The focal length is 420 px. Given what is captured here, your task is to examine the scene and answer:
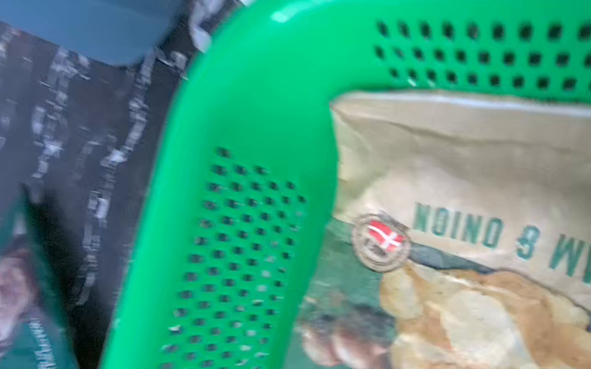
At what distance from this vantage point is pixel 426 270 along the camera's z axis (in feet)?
0.62

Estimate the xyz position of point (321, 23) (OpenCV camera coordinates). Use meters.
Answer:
(0.009, -0.057, 0.171)

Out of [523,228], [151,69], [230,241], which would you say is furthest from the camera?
[151,69]

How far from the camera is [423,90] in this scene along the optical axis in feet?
0.59

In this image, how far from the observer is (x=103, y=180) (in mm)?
331

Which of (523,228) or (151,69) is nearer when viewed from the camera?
(523,228)

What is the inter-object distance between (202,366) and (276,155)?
3.88 inches

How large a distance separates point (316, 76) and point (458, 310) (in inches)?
4.36

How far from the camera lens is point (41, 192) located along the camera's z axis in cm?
36.1

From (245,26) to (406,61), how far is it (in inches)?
2.60

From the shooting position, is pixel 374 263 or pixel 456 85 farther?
pixel 374 263

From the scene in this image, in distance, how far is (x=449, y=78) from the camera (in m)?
0.17

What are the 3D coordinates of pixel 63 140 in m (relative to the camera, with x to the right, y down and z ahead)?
(-0.209, -0.037, 0.364)

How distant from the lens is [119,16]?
289 mm

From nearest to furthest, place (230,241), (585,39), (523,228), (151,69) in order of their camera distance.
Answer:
(585,39) < (523,228) < (230,241) < (151,69)

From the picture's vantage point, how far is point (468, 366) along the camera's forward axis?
17.7cm

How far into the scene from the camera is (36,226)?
330mm

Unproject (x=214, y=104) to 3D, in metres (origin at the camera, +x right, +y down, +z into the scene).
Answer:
(-0.036, -0.031, 0.182)

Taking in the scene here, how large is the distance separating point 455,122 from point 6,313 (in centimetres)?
34.1

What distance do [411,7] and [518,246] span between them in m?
0.09

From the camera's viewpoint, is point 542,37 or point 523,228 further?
point 523,228

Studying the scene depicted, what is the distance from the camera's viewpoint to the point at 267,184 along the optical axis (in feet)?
0.67

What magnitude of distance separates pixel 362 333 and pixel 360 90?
10.5 cm
